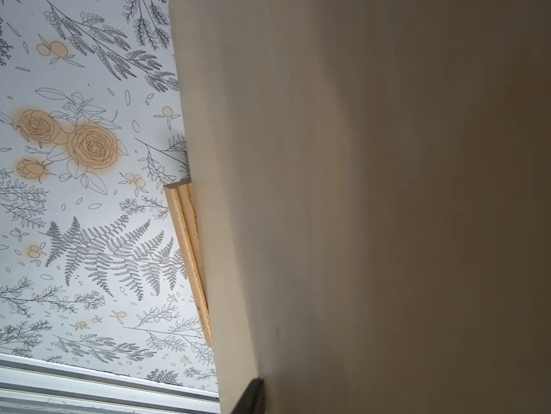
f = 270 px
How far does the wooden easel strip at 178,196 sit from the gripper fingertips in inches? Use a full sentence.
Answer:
The wooden easel strip at 178,196 is located 9.1 in from the end effector's fingertips.
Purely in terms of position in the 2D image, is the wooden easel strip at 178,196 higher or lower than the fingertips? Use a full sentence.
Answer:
The wooden easel strip at 178,196 is higher in the 2D image.
